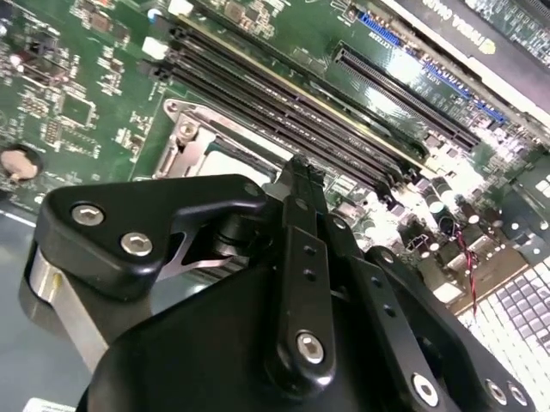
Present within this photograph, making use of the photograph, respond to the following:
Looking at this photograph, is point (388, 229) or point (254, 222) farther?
point (388, 229)

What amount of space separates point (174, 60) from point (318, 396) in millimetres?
150

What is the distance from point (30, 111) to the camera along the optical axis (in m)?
0.185

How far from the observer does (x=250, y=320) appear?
2.81 inches

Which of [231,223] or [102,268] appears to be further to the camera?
[231,223]

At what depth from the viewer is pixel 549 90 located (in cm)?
10.1

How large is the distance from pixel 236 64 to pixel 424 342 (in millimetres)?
139

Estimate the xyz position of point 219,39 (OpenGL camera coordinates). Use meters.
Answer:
(-0.021, 0.064, -0.131)

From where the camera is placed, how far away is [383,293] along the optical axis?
87 millimetres

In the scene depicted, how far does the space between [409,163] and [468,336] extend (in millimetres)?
113

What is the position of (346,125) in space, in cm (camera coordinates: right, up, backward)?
(3.8, 4.0, -17.5)

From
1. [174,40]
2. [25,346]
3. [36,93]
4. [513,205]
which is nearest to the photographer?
[174,40]

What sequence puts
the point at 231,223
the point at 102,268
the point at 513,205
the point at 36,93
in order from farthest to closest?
the point at 513,205, the point at 36,93, the point at 231,223, the point at 102,268

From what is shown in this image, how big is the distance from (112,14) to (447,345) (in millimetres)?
187

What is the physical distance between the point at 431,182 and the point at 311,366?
0.172 metres

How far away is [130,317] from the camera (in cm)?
6.8

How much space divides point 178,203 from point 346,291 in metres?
0.051

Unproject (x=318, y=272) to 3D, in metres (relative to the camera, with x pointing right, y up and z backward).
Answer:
(0.011, -0.017, -0.085)

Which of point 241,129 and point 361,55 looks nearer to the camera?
point 361,55

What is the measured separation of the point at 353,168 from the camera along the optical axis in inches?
7.62

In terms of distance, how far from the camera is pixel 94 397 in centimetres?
4.9

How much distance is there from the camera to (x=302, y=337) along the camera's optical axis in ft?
0.210

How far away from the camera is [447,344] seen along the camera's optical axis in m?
0.088
